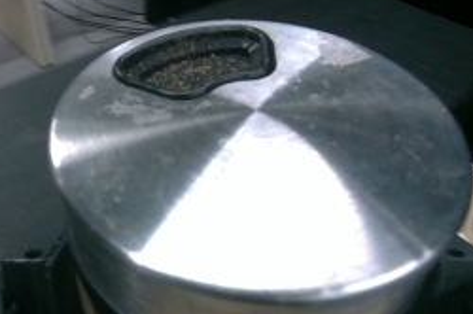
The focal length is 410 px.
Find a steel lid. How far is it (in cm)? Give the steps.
Pixel: (265, 193)
Endpoints: (63, 195), (468, 195)
Size in the image = 468 - 63 = 405 px
True size ~ 5.8 cm
Depth = focal length * true size / size in the image = 410 * 5.8 / 405 = 5.9 cm
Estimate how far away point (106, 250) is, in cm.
5.3
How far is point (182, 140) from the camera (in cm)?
6.3
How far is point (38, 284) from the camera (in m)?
0.071
